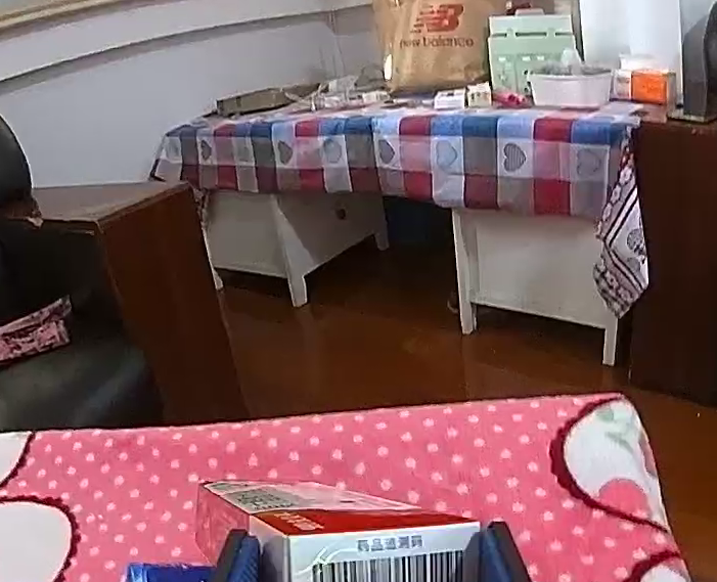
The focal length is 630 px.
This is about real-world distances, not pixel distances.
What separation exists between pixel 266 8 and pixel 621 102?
1.254 meters

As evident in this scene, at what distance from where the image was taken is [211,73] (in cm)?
191.2

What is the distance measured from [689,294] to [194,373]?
88.5cm

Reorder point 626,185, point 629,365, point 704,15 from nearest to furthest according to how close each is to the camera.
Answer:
point 626,185 → point 629,365 → point 704,15

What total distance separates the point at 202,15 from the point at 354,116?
73.2 centimetres

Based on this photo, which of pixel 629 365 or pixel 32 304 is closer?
pixel 32 304

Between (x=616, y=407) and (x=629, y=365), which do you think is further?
(x=629, y=365)

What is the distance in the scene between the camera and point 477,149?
125.3 centimetres

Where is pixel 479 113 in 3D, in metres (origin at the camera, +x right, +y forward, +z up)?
(0.252, 1.287, 0.382)

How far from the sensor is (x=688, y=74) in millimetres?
1461

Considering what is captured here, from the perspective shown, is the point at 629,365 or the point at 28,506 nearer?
the point at 28,506

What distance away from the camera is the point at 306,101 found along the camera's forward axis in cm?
174.6

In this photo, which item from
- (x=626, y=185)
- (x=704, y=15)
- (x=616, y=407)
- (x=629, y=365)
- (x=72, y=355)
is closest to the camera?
(x=616, y=407)

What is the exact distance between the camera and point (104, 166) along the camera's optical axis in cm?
167.8

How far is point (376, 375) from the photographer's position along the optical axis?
4.658 ft

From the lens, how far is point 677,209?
99.7 centimetres

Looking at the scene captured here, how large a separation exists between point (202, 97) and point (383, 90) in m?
0.597

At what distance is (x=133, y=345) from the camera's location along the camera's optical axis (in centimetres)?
92.7

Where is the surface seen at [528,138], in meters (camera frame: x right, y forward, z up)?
(0.326, 1.177, 0.303)

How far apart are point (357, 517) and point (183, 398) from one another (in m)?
0.938

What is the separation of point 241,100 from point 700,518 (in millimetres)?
1643

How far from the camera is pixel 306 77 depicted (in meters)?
2.269

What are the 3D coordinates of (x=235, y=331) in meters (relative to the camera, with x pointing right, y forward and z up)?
(-0.339, 1.724, -0.109)
